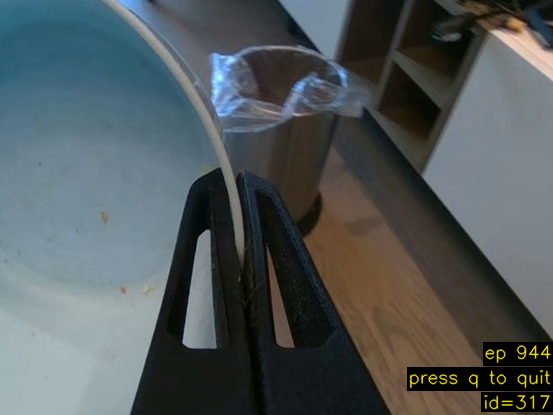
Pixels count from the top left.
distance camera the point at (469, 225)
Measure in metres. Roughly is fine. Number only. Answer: 0.96
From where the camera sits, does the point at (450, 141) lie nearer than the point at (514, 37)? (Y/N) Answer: N.
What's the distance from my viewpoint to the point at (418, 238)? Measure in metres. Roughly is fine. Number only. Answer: 1.09
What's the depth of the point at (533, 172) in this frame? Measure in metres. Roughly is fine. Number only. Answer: 0.80
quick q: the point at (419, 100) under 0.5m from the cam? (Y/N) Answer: N.
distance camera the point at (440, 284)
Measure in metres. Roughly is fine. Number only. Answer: 1.03
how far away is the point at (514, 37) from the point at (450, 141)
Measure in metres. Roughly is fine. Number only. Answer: 0.20
